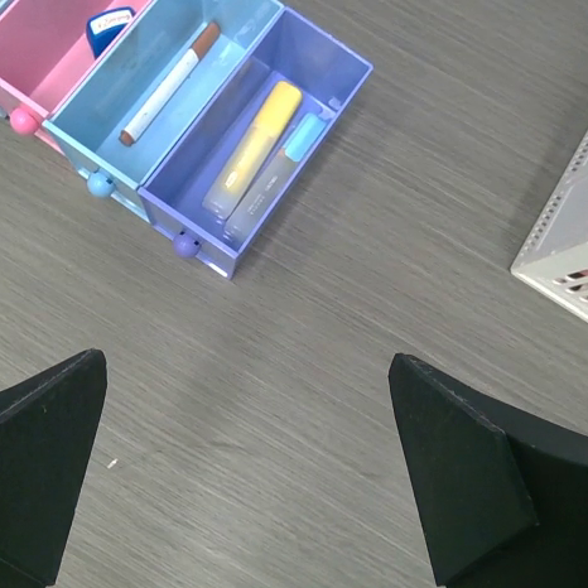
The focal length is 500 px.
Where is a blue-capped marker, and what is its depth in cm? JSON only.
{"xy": [279, 170], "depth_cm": 37.8}
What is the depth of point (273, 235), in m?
0.38
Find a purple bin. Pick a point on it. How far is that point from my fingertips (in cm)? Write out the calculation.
Where the fingertips would meet: pixel (245, 362), depth ≈ 14.9 cm
Purple bin: pixel (295, 51), depth ≈ 36.4 cm
Forward = object depth − fingertip depth = 36.4 − 14.9 = 21.5 cm
Right of the fingertips ≈ 3.4 cm
Down from the fingertips ≈ -20.4 cm
Straight-line distance = √(forward² + right² + down²) = √(21.5² + 3.4² + (-20.4)²) = 29.8 cm
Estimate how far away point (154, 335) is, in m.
0.37
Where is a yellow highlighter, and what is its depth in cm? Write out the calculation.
Location: (282, 104)
Edge pixels: (213, 213), (293, 86)
Apparent span = √((293 − 213)² + (213 − 86)²) = 150 px
Physical span ≈ 11.7 cm
Distance = focal length × physical span / apparent span = 500 × 11.7 / 150 = 39.0 cm
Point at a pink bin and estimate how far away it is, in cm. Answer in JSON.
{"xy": [32, 57], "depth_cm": 36.7}
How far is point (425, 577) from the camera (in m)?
0.35
